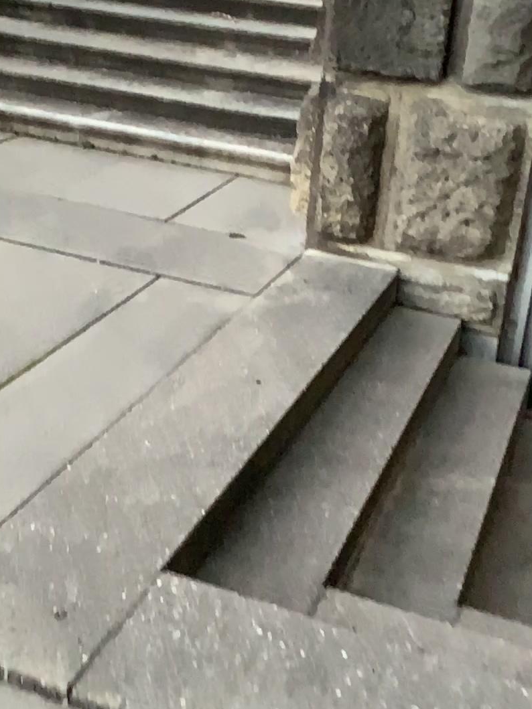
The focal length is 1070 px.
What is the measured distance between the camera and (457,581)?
3.01 metres

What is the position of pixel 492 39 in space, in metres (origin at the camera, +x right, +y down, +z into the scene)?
(0.83, -1.15, 3.81)

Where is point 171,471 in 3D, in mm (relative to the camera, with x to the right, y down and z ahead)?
(-244, 299, 2776)

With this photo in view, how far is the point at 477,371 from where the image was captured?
13.7 ft

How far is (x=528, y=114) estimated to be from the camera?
389cm

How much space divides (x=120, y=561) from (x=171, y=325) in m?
1.34

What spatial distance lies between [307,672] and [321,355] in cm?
152

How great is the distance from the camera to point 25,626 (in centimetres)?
219

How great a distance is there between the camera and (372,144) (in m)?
4.11

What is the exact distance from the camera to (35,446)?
2.84m

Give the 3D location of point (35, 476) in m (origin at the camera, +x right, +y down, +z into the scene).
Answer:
(-0.58, 0.30, 2.70)

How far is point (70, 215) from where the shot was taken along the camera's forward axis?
4.56m

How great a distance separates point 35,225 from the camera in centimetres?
441

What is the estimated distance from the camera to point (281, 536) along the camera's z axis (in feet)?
9.14

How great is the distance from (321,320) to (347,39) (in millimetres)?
1103

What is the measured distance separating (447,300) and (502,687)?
2278 mm
